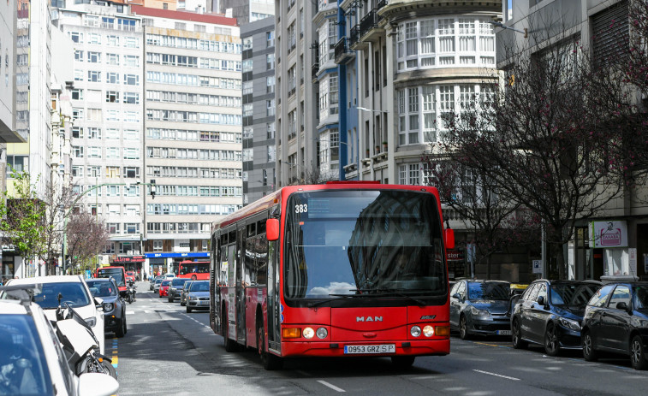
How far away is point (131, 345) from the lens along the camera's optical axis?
25.5 m

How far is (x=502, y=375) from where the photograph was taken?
52.7 ft

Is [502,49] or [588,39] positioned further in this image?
[502,49]

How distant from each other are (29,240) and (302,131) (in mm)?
29734

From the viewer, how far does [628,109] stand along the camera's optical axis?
2020 centimetres

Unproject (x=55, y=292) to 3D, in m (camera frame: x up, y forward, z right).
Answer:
(-1.83, 20.20, -5.17)

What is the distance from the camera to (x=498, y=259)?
50.5m

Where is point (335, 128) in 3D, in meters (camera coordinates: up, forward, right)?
(4.28, 64.75, 0.74)

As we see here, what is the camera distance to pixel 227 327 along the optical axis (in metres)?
21.8

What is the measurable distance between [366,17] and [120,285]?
19305 millimetres

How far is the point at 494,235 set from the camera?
4125 cm

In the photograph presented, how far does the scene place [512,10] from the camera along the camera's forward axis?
38.3 m

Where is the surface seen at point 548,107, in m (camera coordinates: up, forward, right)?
(2.33, 26.94, 5.76)

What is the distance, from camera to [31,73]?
73.9 metres

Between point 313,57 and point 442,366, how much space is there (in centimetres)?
5826

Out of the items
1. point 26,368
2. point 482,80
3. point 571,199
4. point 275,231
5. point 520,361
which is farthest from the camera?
point 482,80

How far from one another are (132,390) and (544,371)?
6.59 metres

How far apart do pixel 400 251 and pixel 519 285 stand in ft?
52.7

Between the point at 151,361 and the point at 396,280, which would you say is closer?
the point at 396,280

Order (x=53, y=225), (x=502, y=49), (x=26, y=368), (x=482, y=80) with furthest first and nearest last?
(x=53, y=225) > (x=482, y=80) > (x=502, y=49) > (x=26, y=368)

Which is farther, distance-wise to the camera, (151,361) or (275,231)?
(151,361)

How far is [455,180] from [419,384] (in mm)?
25458

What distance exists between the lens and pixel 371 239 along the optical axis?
51.3 feet
